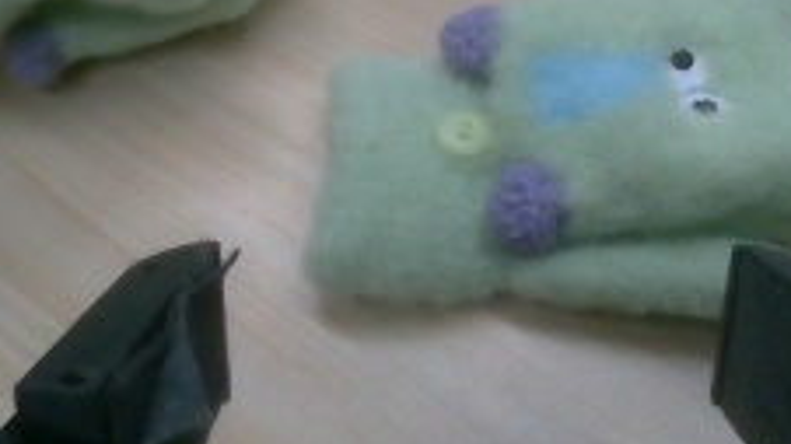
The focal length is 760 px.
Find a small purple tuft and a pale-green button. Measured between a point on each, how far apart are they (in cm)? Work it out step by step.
Small purple tuft: pixel (530, 194), depth ≈ 13.8 cm
Pale-green button: pixel (460, 131), depth ≈ 15.2 cm
Offset across the image ≈ 1.8 cm
Depth offset = 15.2 - 13.8 = 1.4 cm
Total distance = √(offset across the image² + depth offset²) = √(1.8² + 1.4²) = 2.3 cm
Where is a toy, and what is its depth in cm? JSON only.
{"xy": [645, 124], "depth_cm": 13.7}
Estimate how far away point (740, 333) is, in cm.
9.0
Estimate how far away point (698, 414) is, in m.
0.14
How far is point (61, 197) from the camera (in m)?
0.17
